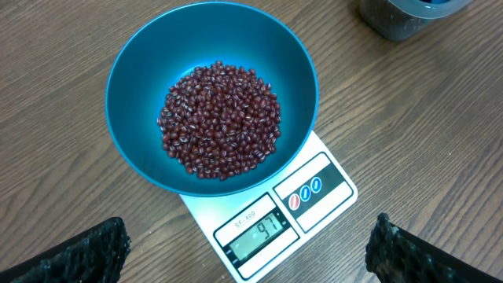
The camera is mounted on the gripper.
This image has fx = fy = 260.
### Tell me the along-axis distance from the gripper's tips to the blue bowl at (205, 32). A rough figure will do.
approx. 20 cm

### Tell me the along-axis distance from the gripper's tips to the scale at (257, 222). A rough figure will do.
approx. 12 cm

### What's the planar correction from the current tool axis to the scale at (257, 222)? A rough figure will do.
right 1 cm, down 11 cm

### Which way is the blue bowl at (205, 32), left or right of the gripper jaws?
left

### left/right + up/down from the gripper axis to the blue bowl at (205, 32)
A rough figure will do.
left 5 cm, up 6 cm

